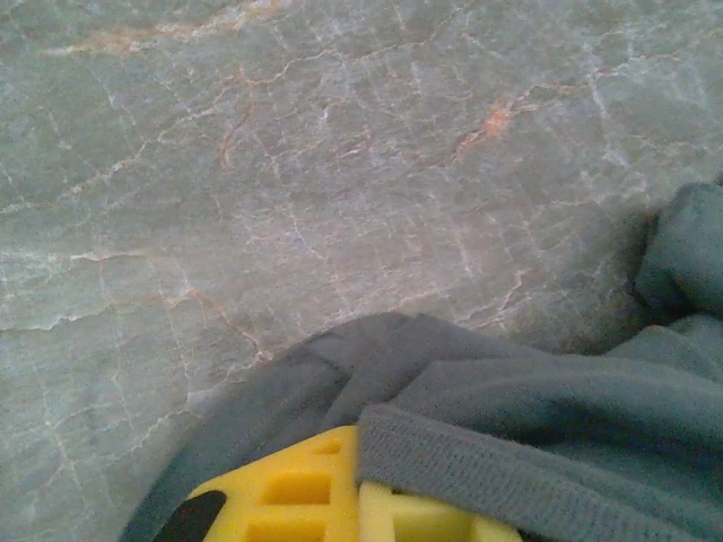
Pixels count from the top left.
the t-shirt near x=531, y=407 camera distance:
9.5 cm
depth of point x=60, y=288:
15.4 cm
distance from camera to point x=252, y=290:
17.0 cm
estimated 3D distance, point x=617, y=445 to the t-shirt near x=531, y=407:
1.8 cm
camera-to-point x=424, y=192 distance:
19.3 cm
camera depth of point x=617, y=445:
9.0 cm
